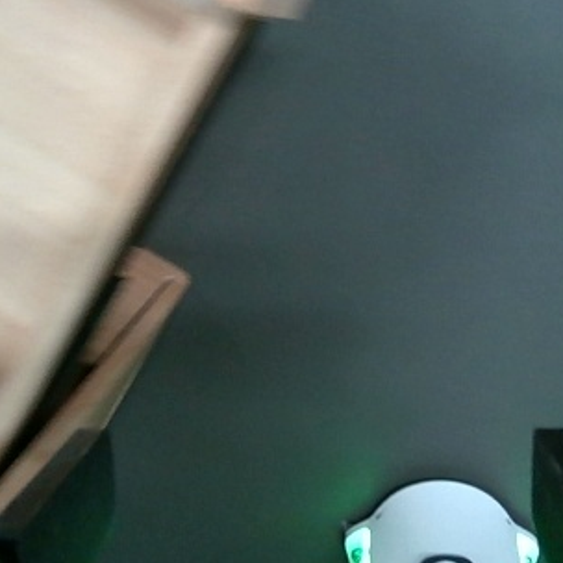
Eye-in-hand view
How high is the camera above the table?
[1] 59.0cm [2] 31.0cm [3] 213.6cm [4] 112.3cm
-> 1
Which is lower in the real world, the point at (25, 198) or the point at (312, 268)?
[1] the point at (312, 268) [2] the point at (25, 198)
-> 1
